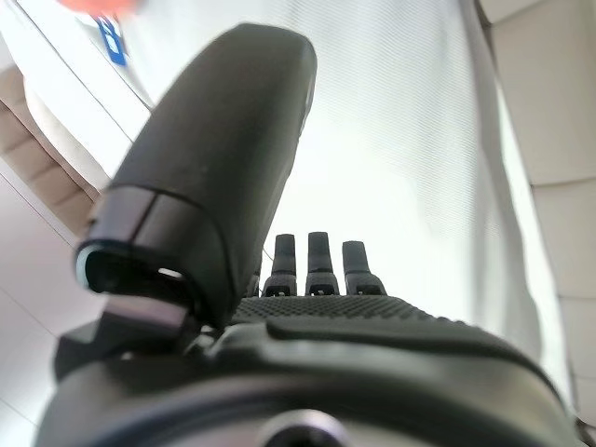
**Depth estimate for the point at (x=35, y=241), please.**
Around 127.9 centimetres.

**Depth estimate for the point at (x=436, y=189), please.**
Around 33.4 centimetres.

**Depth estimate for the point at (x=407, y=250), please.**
Around 39.2 centimetres.

